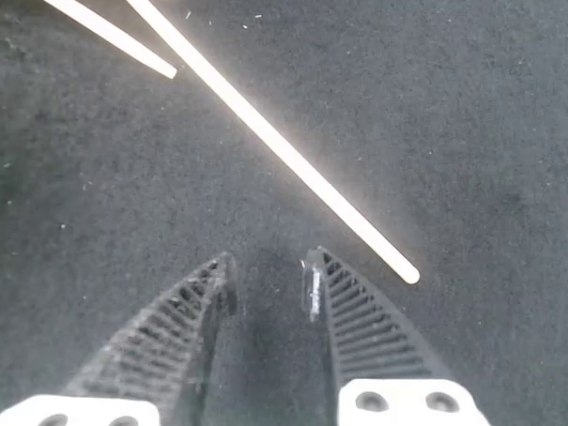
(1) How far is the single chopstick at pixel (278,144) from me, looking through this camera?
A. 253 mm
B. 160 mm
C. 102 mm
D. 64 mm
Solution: B.
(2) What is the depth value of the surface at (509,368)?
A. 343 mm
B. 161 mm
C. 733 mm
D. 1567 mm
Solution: B.
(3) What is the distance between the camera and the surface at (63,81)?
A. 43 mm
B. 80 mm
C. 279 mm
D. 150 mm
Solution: D.
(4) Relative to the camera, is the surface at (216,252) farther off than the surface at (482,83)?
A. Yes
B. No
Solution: B.
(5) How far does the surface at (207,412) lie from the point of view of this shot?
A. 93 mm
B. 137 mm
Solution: B.
